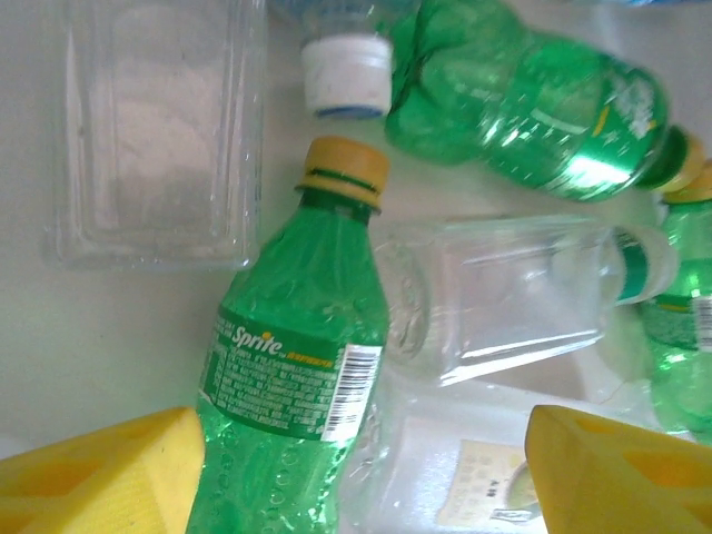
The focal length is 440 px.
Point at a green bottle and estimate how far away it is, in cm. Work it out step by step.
Pixel: (295, 367)
Endpoints: (216, 323), (379, 363)
Apparent span = √((379 - 216)² + (363 - 323)²) = 168 px
Physical span ≈ 5.4 cm
Depth = focal length · physical span / apparent span = 440 · 5.4 / 168 = 14.1 cm
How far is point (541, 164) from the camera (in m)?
0.171
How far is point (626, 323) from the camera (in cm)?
26.0
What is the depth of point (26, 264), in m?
0.151
